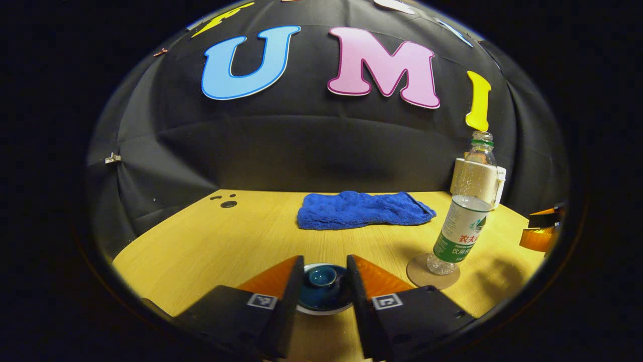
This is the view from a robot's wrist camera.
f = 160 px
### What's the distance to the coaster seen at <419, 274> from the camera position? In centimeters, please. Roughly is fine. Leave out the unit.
16

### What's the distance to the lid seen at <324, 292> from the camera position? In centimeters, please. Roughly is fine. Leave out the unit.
11

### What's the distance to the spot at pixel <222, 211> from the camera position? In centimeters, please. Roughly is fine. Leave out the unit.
38

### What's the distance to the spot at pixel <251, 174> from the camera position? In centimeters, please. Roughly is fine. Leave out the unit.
49

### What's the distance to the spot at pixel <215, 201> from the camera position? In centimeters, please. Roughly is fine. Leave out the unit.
45

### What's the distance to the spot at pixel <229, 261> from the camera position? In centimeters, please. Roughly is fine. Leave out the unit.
20

